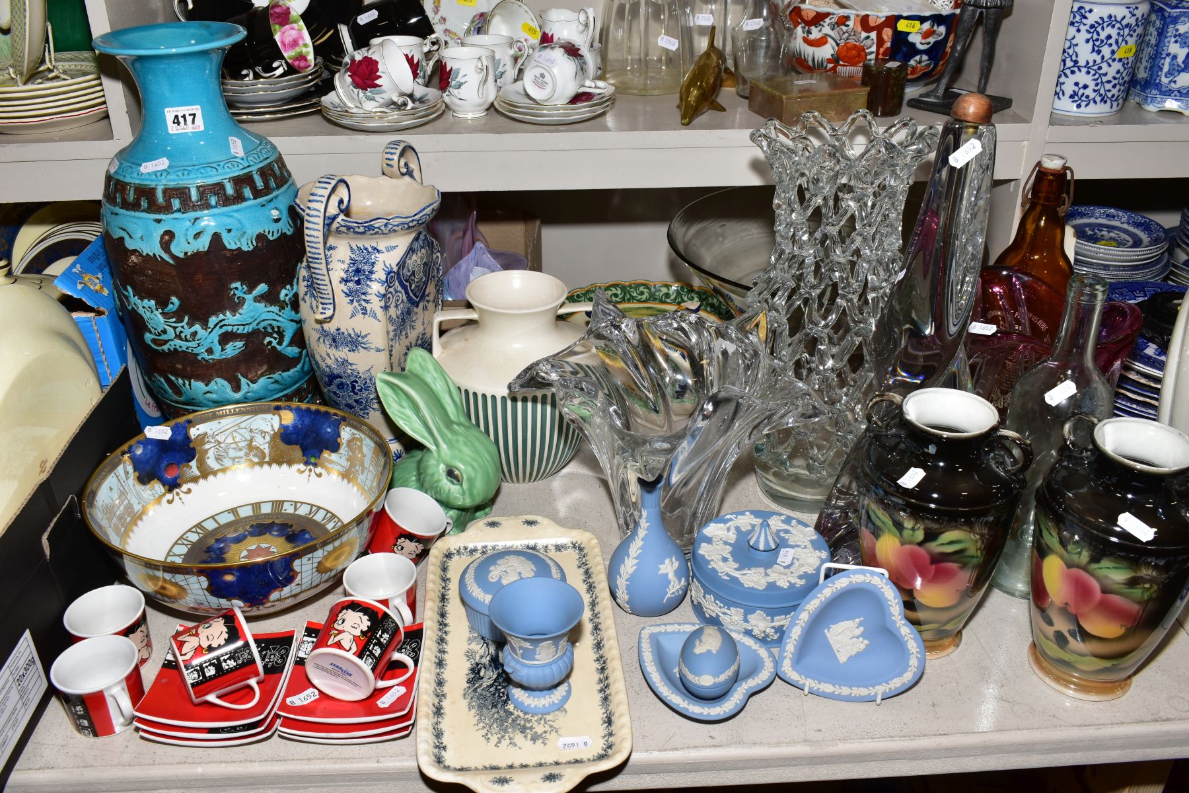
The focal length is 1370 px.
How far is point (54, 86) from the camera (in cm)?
126.4
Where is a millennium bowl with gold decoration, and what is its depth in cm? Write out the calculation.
Position in the image: (240, 504)
Opposite edges: (93, 530), (388, 478)
Size in the image = √((388 − 93)² + (530 − 478)²) = 300 px
Real size ≈ 26.4 cm
Depth = focal length × real size ÷ size in the image = 1370 × 26.4 ÷ 300 = 120.6 cm
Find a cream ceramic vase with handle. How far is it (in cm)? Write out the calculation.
Position in the image: (368, 278)
Opposite edges: (355, 414), (392, 141)
Size in the image = √((392 − 355)² + (414 − 141)²) = 275 px
Real size ≈ 24.5 cm
Depth = focal length × real size ÷ size in the image = 1370 × 24.5 ÷ 275 = 122.1 cm
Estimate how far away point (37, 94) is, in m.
1.26
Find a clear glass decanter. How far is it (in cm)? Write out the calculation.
Position in the image: (1050, 415)
Opposite edges: (1005, 591), (1093, 277)
Size in the image = √((1093 − 1005)² + (591 − 277)²) = 326 px
Real size ≈ 26.8 cm
Depth = focal length × real size ÷ size in the image = 1370 × 26.8 ÷ 326 = 112.6 cm
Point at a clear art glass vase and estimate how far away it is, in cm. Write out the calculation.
Position in the image: (829, 282)
Opposite edges: (800, 507), (854, 114)
Size in the image = √((854 − 800)² + (507 − 114)²) = 397 px
Real size ≈ 34.7 cm
Depth = focal length × real size ÷ size in the image = 1370 × 34.7 ÷ 397 = 119.7 cm
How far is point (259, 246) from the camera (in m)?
1.20
